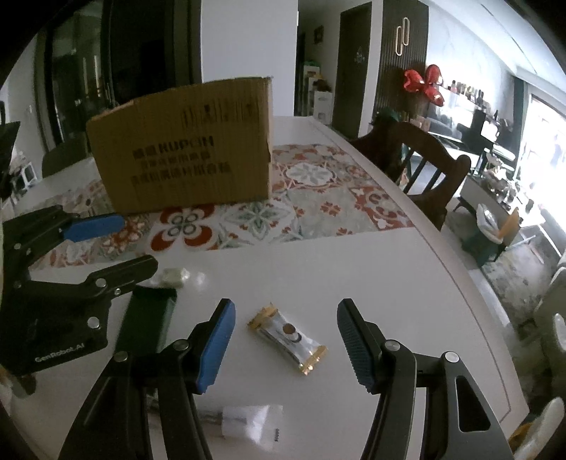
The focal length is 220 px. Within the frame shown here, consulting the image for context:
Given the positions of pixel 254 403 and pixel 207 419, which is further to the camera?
pixel 254 403

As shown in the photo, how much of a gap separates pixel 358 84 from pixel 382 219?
289.2cm

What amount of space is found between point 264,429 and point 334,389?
0.056m

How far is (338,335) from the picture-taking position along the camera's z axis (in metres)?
0.154

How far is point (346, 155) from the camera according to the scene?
0.405 m

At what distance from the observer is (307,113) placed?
3.201m

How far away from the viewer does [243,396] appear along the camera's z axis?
0.119 meters

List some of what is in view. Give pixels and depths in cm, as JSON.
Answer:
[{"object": "white bar wrapper", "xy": [288, 334], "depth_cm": 14.5}, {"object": "white packet", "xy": [253, 420], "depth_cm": 9.7}]

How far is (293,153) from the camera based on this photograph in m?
0.394

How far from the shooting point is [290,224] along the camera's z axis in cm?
24.5

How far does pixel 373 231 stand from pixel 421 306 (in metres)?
0.106

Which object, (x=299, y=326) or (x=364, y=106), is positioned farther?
(x=364, y=106)

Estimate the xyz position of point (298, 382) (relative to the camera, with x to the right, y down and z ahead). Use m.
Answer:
(0.008, 0.095, 0.128)

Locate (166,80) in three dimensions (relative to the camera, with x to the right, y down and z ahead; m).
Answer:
(-0.854, -1.165, 1.047)

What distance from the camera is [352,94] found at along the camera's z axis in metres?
2.381

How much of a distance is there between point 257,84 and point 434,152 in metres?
0.442

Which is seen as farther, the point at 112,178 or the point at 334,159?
the point at 334,159

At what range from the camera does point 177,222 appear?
0.245 metres
